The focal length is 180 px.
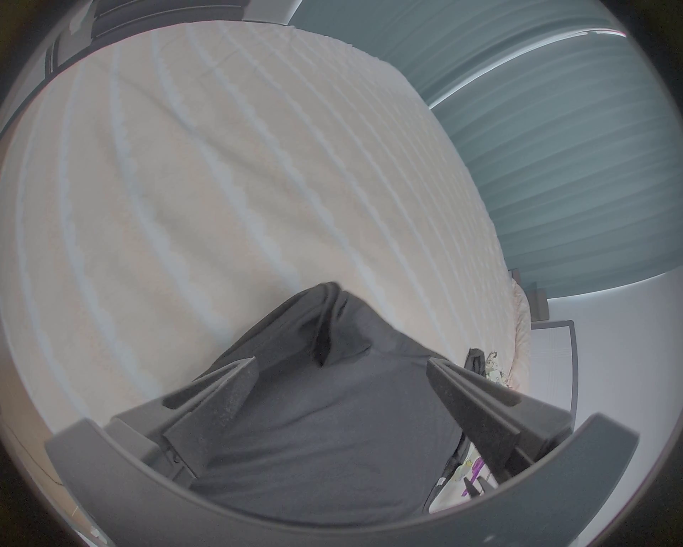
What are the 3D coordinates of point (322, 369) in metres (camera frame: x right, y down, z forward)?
(-0.018, 0.092, 0.165)

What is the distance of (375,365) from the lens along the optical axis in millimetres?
202

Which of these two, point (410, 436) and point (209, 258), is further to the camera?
point (410, 436)

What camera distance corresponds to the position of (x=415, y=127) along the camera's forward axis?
46.6 centimetres

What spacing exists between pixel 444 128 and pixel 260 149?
4.570 ft

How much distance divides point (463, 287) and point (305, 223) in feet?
1.350

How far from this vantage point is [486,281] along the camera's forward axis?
21.77 inches

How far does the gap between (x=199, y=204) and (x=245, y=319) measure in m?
0.108

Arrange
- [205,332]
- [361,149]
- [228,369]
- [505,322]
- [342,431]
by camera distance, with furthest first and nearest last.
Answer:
[505,322] > [361,149] > [342,431] > [205,332] > [228,369]

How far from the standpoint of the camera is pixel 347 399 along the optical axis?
173 millimetres

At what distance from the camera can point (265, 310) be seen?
152mm

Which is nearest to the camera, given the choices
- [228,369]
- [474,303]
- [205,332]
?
[228,369]

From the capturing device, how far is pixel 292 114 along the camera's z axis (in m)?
0.205

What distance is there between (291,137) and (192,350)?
25.4 centimetres

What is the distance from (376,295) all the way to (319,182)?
0.156 metres

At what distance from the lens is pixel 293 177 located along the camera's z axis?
7.52 inches

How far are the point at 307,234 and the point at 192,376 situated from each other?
16.6 centimetres

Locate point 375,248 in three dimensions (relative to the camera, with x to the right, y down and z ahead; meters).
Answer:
(0.046, -0.035, 0.244)

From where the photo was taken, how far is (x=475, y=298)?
1.472 ft

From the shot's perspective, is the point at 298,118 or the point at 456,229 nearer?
the point at 298,118

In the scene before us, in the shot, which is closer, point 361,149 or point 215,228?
point 215,228

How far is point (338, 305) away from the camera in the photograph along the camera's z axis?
0.161 meters

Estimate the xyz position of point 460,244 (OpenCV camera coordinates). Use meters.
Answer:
(0.321, -0.080, 0.442)
